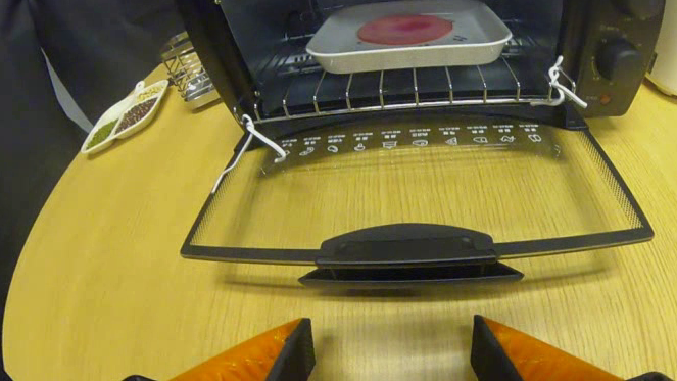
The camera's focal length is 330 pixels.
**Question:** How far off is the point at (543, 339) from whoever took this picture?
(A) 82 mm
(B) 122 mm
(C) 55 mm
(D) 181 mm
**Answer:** B

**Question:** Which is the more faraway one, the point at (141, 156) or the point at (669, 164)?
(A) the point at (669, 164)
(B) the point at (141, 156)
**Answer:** B

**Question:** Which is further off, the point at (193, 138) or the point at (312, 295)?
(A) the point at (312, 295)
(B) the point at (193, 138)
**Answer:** B

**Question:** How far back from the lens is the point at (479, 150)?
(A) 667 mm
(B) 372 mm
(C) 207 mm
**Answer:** C

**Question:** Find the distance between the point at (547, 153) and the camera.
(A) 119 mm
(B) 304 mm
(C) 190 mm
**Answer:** C

